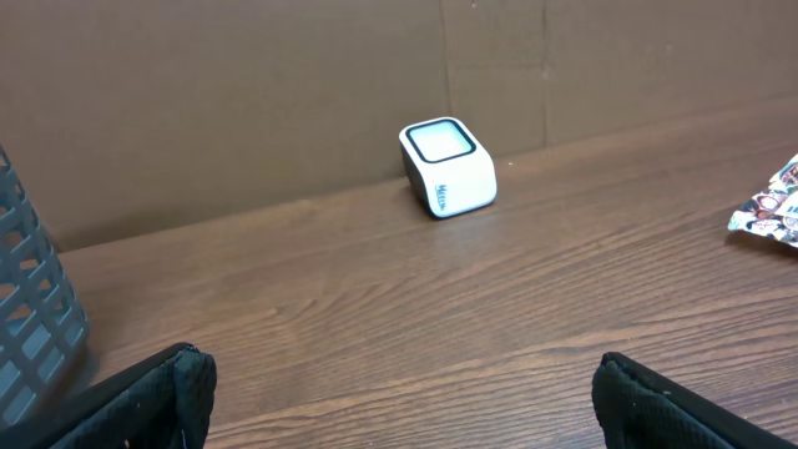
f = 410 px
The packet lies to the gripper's right.
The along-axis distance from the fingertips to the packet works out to 0.246 meters.
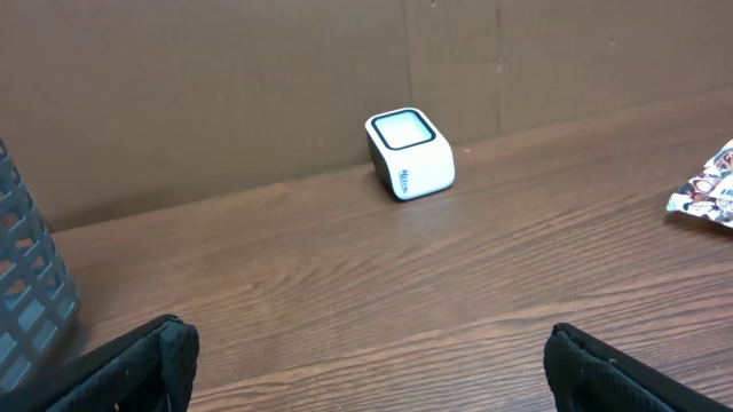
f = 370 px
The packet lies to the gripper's right.
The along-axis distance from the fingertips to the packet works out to 0.247 meters.
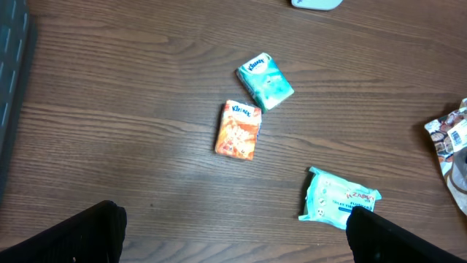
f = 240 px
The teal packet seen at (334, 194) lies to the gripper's right.
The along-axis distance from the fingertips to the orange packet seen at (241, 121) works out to 0.222 meters.
